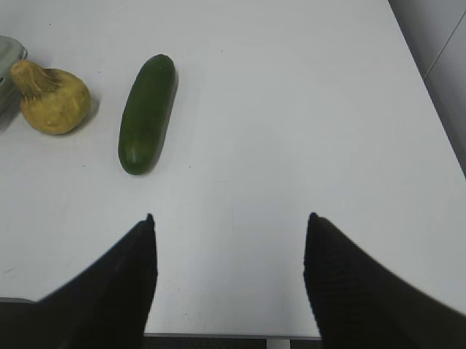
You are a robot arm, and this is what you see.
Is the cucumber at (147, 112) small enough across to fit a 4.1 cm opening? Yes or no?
no
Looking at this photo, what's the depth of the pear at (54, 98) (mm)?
385 mm
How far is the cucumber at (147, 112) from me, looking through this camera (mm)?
400 mm
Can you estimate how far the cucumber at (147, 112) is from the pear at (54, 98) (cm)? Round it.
10 cm
